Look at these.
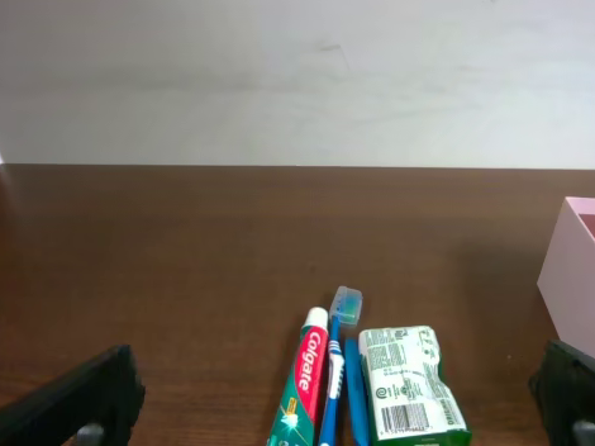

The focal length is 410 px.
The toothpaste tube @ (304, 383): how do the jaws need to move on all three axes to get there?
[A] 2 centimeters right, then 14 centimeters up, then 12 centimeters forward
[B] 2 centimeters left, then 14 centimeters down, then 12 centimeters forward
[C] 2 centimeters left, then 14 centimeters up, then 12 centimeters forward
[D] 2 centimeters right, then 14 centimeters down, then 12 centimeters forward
B
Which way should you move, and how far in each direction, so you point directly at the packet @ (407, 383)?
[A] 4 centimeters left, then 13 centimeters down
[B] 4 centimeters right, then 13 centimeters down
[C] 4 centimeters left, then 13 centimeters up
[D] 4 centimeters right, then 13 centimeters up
B
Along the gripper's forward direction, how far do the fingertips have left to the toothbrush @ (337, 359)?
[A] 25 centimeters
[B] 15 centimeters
B
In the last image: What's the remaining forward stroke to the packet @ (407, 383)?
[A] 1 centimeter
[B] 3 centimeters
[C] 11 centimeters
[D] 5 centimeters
C
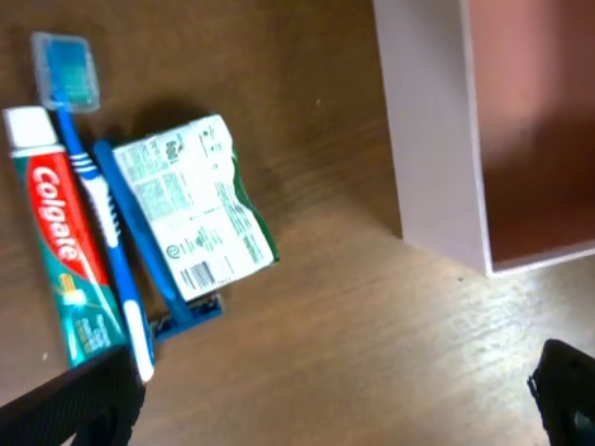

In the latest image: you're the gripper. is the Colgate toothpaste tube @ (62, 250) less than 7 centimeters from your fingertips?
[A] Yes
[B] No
B
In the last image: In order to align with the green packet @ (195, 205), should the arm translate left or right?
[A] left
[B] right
A
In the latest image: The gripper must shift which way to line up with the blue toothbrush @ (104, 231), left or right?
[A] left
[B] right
A
